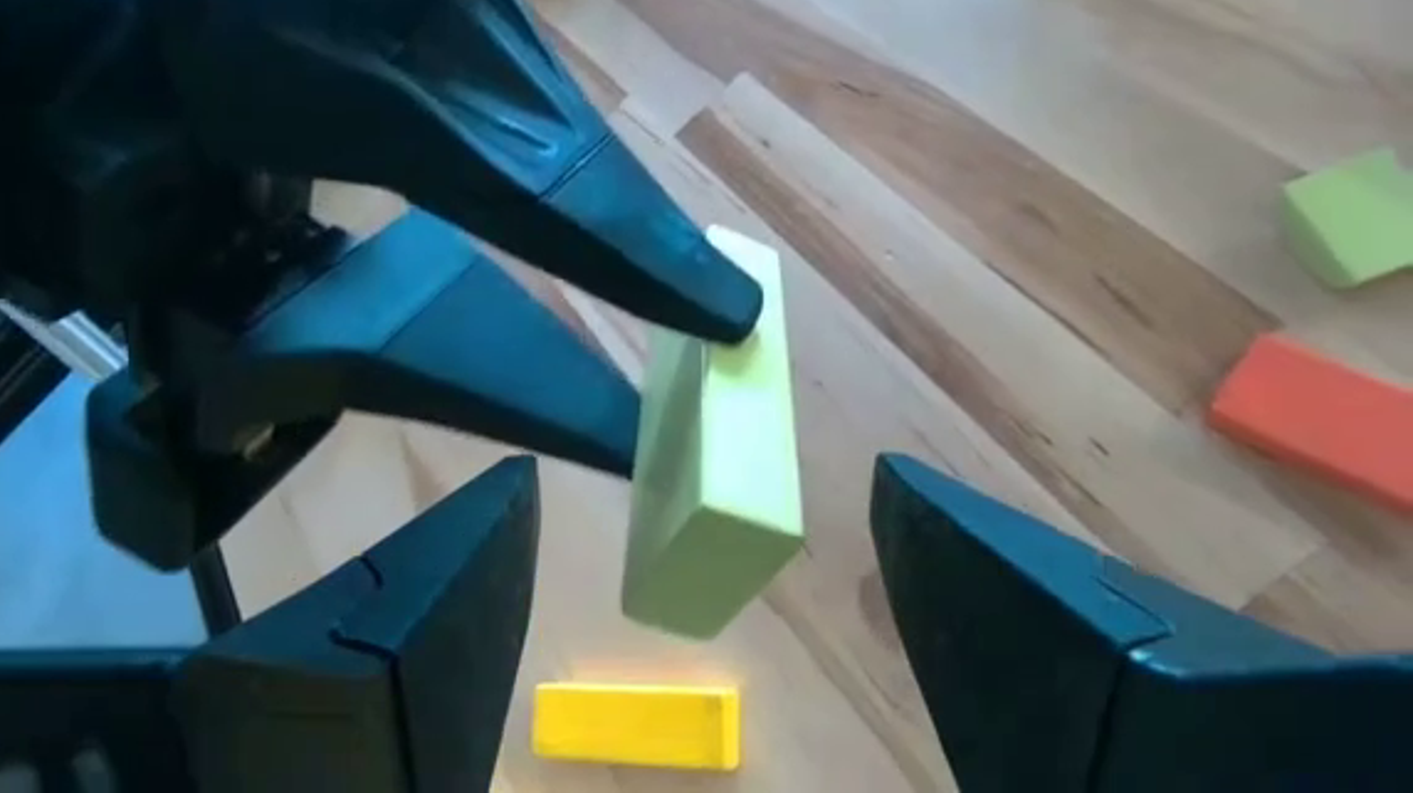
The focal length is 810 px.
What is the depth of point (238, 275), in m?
0.137
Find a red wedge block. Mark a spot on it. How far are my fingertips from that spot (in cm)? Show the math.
Where the fingertips would meet: at (715, 490), depth: about 10.9 cm
Red wedge block: at (1310, 411), depth: about 22.6 cm
Forward = object depth - fingertip depth = 22.6 - 10.9 = 11.7 cm
Right of the fingertips: about 18.0 cm
Down from the fingertips: about -0.2 cm
Total distance = sqrt(forward^2 + right^2 + down^2) = sqrt(11.7^2 + 18.0^2 + (-0.2)^2) = 21.5 cm
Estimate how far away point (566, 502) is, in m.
0.330
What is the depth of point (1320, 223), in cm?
23.9
